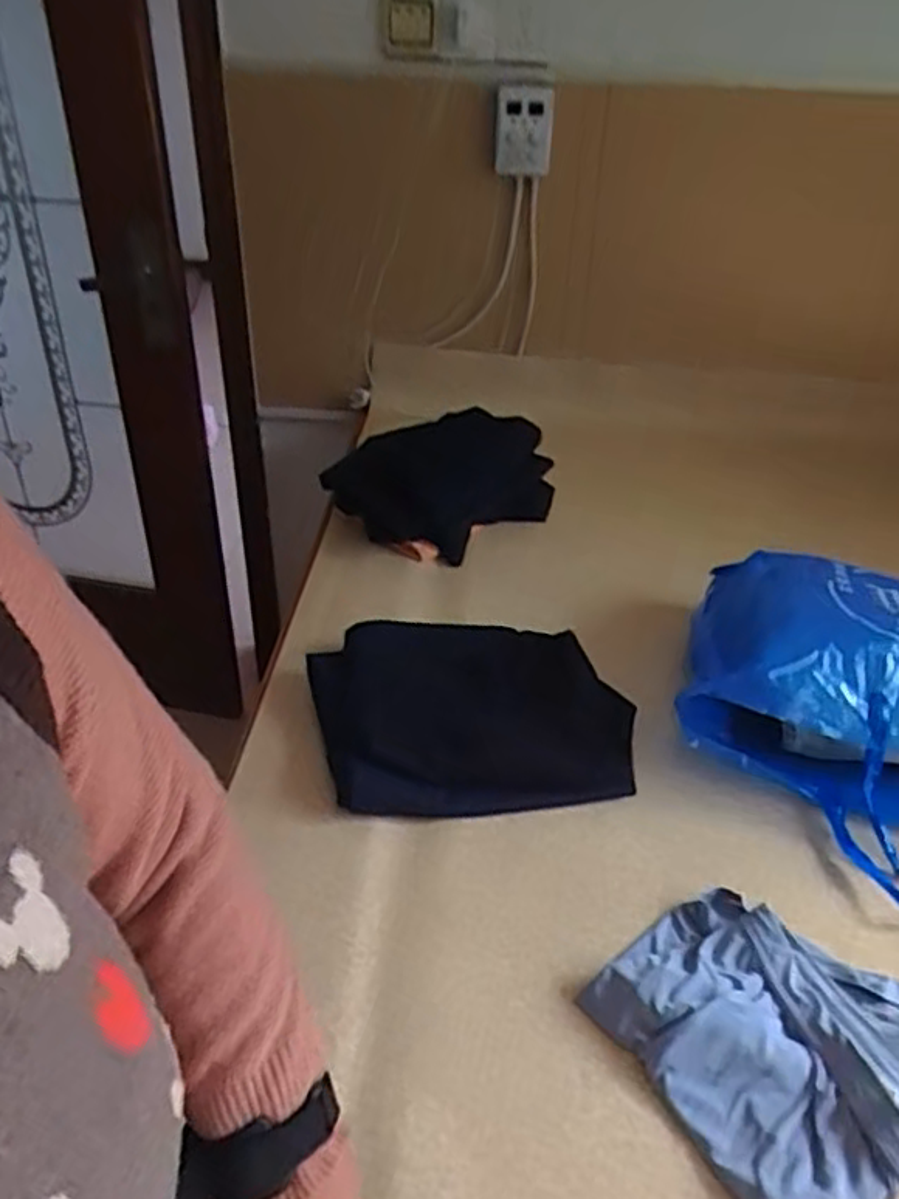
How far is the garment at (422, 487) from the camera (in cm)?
127.8
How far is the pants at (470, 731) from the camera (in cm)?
91.0
